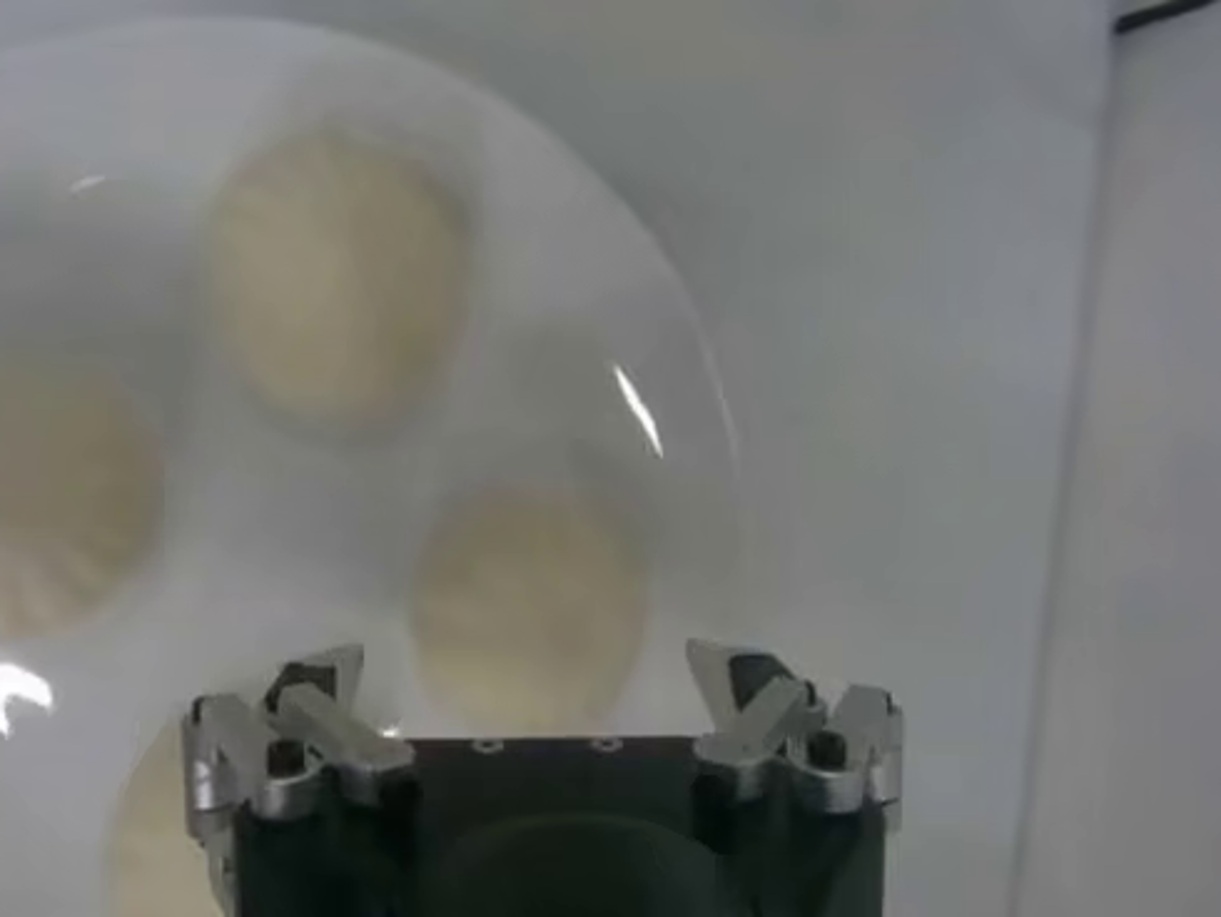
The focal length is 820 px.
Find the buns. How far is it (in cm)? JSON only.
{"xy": [340, 272], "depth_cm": 25.9}
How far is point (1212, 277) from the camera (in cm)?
33.0
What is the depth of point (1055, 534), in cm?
36.8
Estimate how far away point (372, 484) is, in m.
0.268
